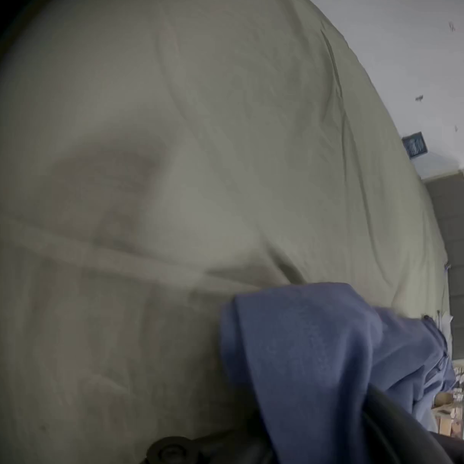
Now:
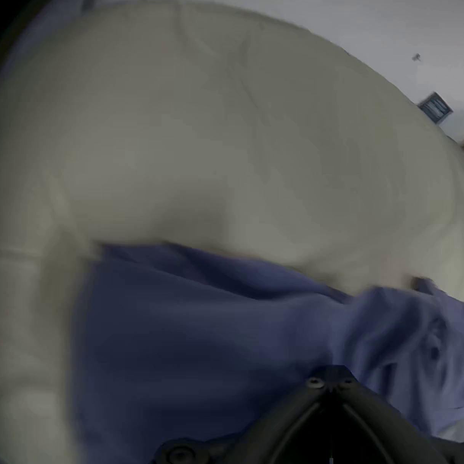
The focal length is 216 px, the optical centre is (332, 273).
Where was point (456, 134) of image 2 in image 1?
[422, 172]
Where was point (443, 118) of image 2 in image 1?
[417, 156]
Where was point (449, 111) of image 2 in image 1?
[425, 151]
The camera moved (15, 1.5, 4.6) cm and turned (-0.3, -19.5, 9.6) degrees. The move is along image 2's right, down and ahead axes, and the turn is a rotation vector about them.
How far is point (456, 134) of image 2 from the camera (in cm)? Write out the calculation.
Match in image 1: (422, 172)
Lens distortion: too large to triangulate
Estimated depth ≈ 99.1 cm
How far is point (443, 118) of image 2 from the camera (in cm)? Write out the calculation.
Match in image 1: (417, 156)
Lens distortion: too large to triangulate
Estimated depth ≈ 91.3 cm
